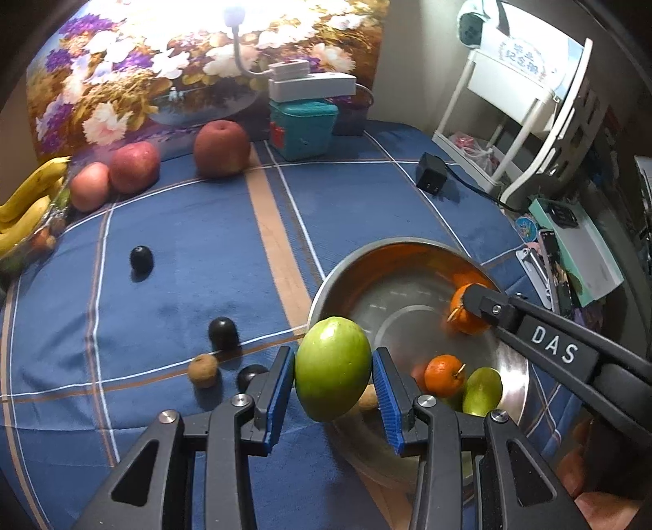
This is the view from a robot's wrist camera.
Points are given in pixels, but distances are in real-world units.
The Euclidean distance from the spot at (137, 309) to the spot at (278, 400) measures seven inches.
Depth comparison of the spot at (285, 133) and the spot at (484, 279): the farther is the spot at (285, 133).
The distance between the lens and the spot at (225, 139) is nine inches.
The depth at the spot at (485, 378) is seven inches.
